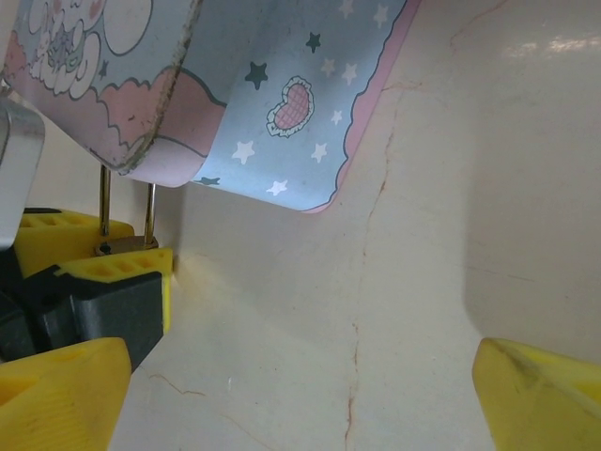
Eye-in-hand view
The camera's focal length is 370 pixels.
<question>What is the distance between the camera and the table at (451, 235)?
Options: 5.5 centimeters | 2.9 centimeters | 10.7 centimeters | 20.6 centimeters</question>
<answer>10.7 centimeters</answer>
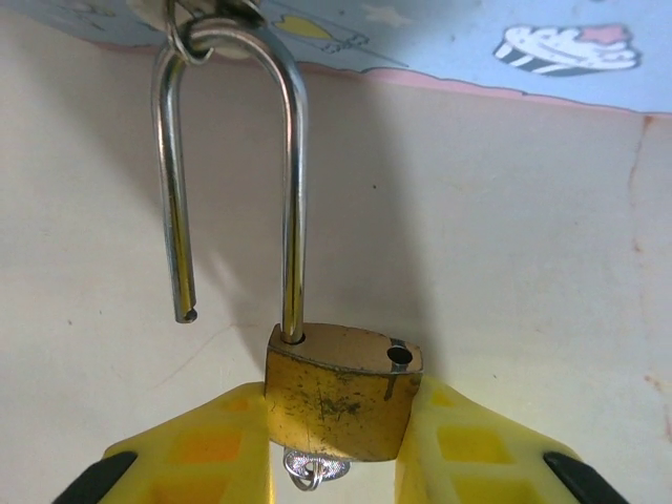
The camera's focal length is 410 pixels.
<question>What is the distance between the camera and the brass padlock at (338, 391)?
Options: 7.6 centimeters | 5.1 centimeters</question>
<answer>7.6 centimeters</answer>
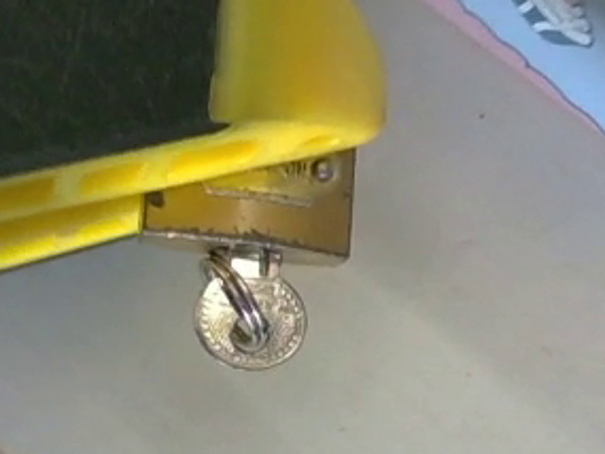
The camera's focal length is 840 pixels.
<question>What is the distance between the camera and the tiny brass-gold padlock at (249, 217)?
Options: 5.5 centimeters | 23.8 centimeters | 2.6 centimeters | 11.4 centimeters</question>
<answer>11.4 centimeters</answer>
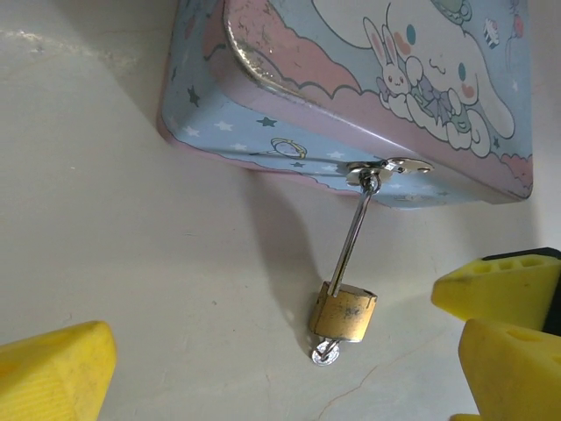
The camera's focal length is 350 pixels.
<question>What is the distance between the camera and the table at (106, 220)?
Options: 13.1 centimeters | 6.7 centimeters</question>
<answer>13.1 centimeters</answer>
